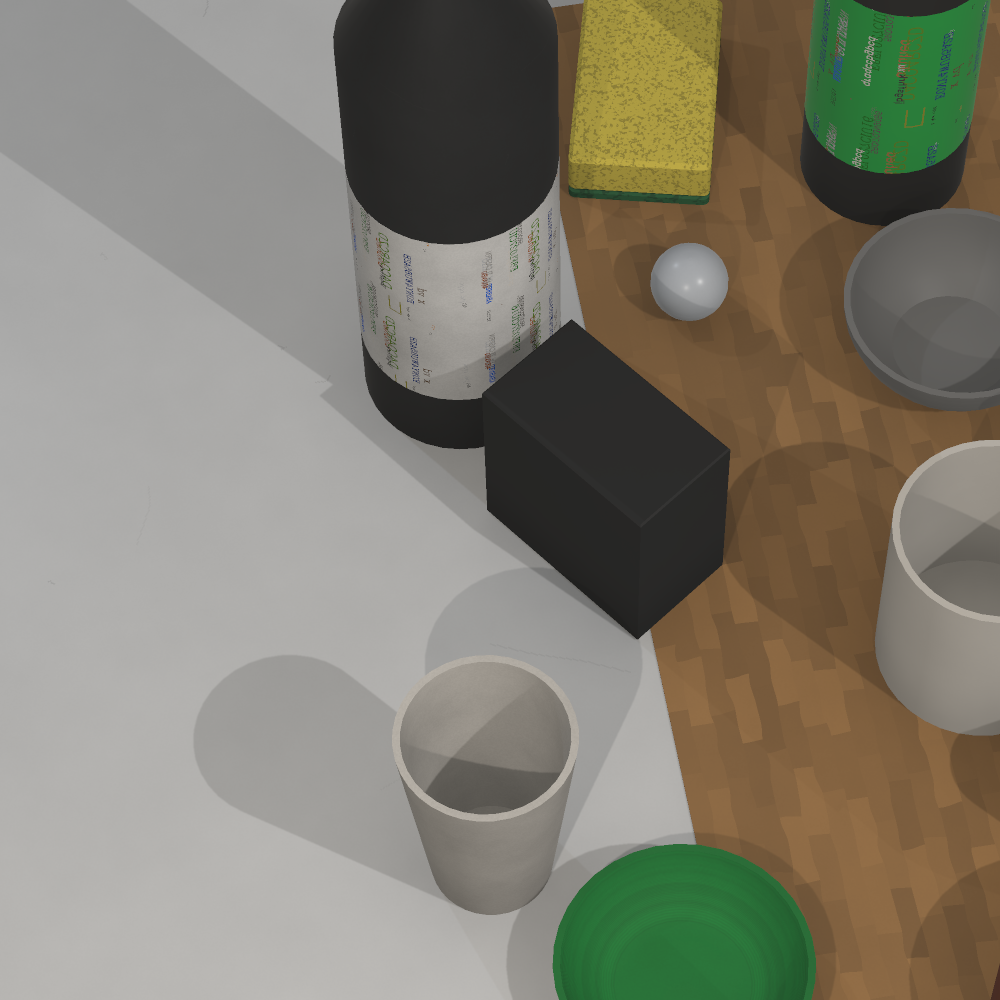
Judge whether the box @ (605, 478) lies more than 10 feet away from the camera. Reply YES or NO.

NO.

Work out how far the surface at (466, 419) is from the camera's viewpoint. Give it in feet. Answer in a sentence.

It's 5.0 feet away.

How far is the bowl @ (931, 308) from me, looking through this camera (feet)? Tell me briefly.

Somewhere near 5.1 feet.

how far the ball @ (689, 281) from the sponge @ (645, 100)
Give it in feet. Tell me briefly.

Roughly 0.3 feet.

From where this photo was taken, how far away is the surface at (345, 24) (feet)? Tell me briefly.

4.4 feet or so.

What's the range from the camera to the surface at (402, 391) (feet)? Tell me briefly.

Maybe 5.0 feet.

